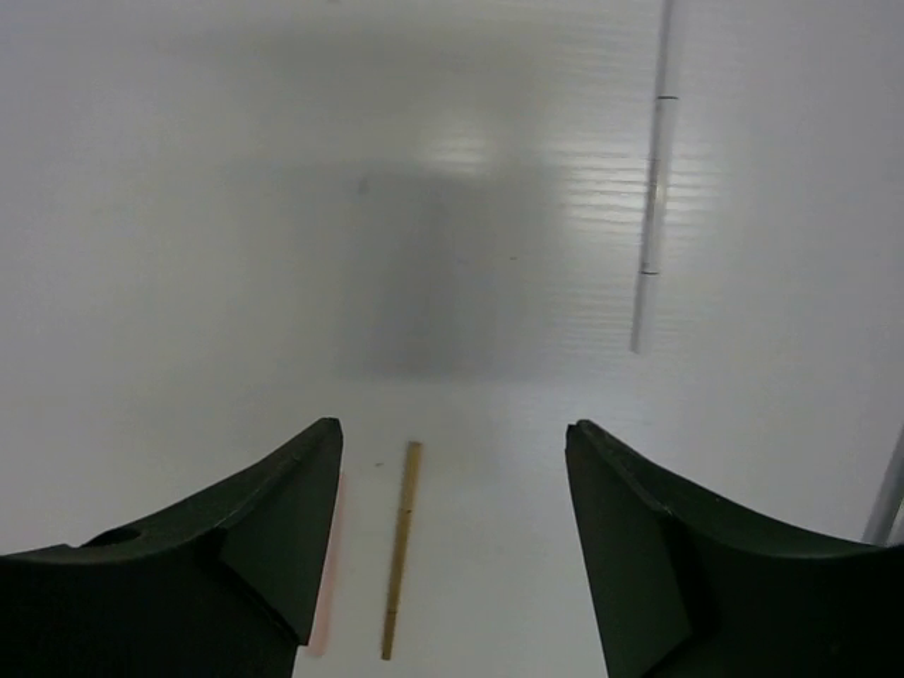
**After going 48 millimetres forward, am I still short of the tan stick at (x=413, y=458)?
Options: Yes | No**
Yes

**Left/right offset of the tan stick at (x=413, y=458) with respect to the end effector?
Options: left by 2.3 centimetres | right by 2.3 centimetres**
left by 2.3 centimetres

